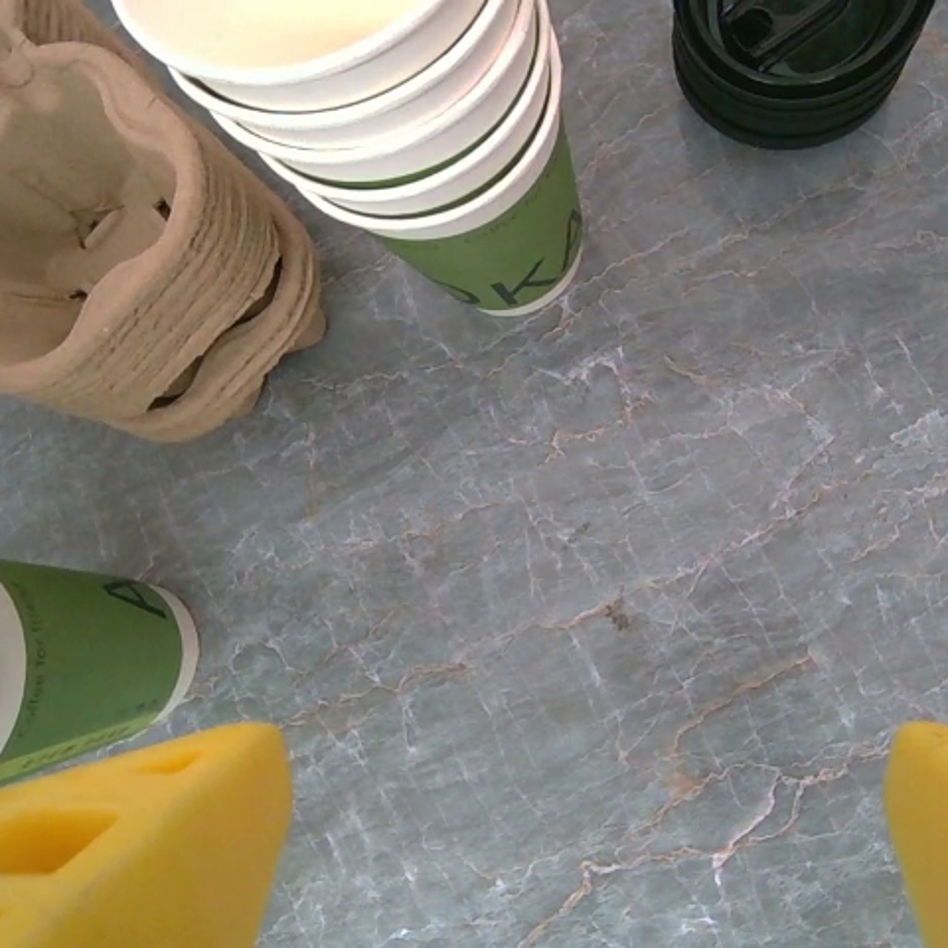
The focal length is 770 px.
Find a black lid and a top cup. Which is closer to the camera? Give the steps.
Black lid: pixel (787, 74), depth ≈ 28.2 cm
Top cup: pixel (362, 48), depth ≈ 15.1 cm
Comparison: 15.1 < 28.2
Closer: top cup
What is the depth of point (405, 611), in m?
0.311
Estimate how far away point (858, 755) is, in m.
0.272
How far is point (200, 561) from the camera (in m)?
0.332
